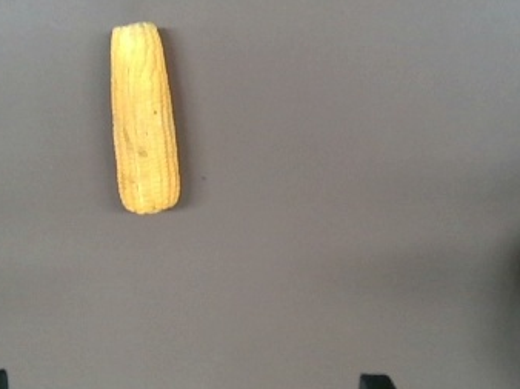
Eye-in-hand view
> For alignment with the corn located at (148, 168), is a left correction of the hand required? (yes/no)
yes
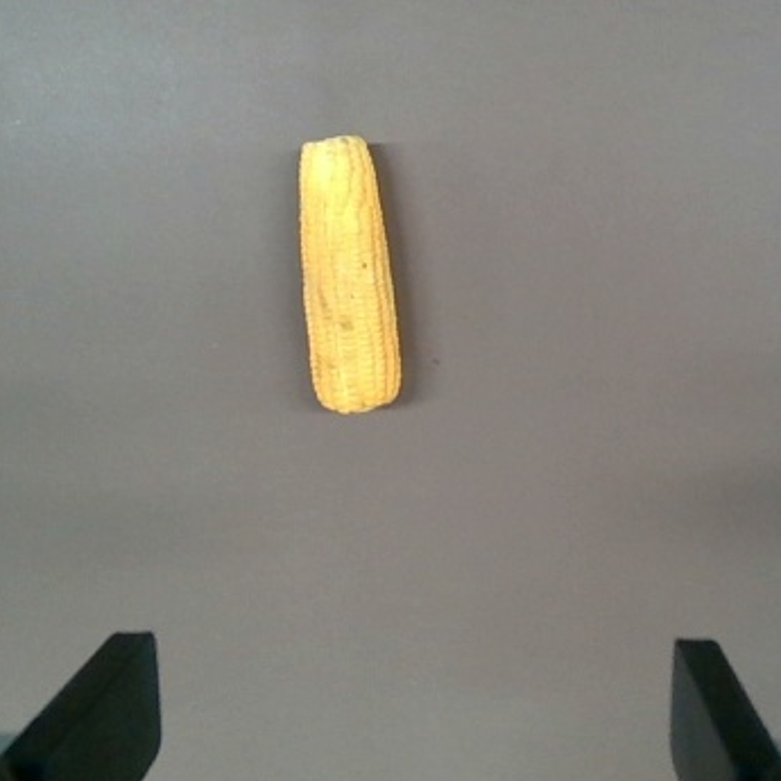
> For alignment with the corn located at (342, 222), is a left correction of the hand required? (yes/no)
yes
